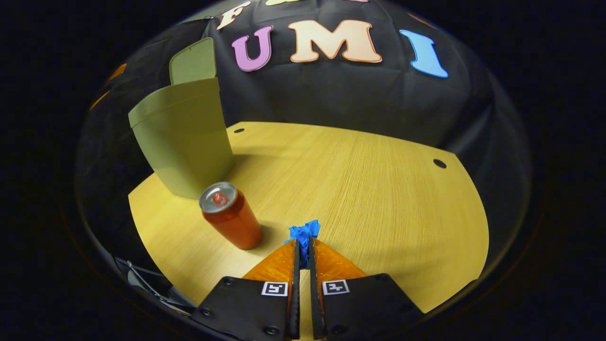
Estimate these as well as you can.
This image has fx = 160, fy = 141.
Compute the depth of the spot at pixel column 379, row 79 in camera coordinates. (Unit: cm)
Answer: 38.5 cm
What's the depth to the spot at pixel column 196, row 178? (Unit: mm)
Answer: 266 mm
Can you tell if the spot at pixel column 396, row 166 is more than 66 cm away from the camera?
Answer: no
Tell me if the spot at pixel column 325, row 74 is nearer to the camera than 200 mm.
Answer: no
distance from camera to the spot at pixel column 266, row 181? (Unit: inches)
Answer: 13.1 in
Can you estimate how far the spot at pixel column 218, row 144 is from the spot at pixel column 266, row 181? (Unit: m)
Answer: 0.168 m
